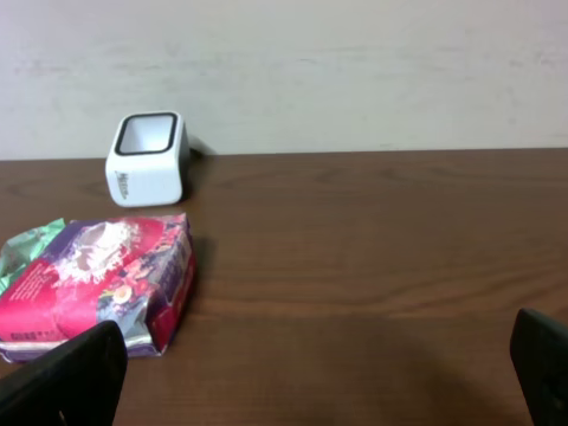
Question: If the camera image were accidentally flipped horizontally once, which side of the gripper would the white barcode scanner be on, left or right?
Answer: Right.

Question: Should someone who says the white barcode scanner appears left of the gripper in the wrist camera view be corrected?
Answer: No.

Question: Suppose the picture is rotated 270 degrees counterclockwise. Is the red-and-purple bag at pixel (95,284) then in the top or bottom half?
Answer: Top.

